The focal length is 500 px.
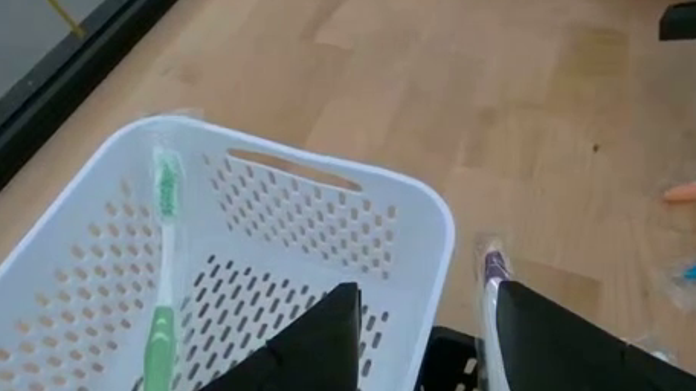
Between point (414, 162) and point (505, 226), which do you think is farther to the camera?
point (414, 162)

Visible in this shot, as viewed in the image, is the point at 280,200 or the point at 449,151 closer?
the point at 280,200

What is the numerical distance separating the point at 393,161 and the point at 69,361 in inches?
7.62

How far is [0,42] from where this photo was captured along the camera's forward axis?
1.755 meters

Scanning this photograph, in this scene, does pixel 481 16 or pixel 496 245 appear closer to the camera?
pixel 496 245

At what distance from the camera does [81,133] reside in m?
0.328

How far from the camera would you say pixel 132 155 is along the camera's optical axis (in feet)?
0.705

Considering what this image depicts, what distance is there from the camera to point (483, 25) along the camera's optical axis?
1.217ft

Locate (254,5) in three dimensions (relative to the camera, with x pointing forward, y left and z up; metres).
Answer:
(0.397, 0.073, 0.149)

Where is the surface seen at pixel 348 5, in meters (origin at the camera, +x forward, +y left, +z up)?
(0.392, -0.001, 0.149)

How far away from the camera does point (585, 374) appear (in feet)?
0.216

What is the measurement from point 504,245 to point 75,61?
300mm

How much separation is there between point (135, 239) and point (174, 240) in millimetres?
28

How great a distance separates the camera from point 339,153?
30.9 centimetres

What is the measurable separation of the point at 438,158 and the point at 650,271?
0.133m

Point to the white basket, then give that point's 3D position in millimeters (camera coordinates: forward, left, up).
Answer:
(299, 263), at (260, 25, -36)

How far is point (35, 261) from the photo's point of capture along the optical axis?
7.32 inches

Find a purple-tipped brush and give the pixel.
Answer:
(493, 345)

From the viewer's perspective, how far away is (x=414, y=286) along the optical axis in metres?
0.237
